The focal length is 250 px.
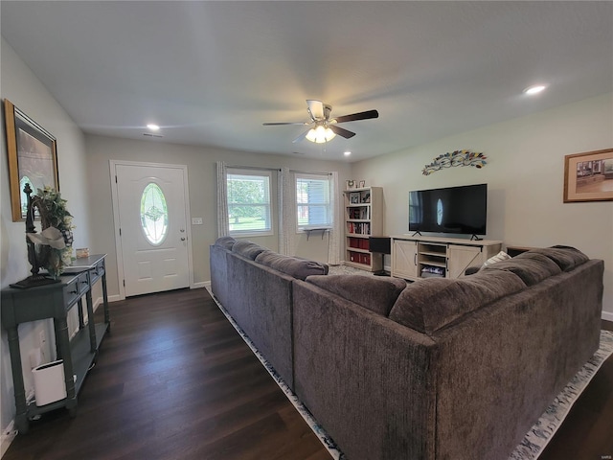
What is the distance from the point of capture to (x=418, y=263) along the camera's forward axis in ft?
13.9

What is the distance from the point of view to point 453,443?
91 cm

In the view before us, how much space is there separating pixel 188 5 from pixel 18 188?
5.38 ft

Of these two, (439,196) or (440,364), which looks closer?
(440,364)

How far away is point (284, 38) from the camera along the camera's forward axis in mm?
1770

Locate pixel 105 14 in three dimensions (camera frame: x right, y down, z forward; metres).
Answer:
(-1.21, -1.29, 1.52)

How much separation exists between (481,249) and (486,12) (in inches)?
109

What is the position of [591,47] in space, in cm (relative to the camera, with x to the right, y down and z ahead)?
(215, -138, 191)

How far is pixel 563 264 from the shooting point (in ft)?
5.74

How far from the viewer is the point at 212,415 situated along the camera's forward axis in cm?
162

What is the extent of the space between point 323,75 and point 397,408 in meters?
2.40

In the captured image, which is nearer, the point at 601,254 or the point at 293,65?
the point at 293,65

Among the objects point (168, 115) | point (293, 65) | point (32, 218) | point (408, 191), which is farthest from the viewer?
point (408, 191)

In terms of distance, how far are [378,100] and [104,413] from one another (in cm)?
350

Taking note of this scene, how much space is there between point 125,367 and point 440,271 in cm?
415

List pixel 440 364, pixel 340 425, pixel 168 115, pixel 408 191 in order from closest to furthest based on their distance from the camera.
pixel 440 364, pixel 340 425, pixel 168 115, pixel 408 191

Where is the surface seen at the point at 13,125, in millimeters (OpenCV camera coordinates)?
(-1953, -700, 1689)

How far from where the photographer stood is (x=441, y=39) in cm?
181

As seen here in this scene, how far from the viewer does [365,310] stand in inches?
45.6

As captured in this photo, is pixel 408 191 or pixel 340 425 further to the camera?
pixel 408 191

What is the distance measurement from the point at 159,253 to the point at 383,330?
4120 mm

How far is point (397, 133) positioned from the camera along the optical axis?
12.8ft

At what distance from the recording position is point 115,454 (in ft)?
4.45
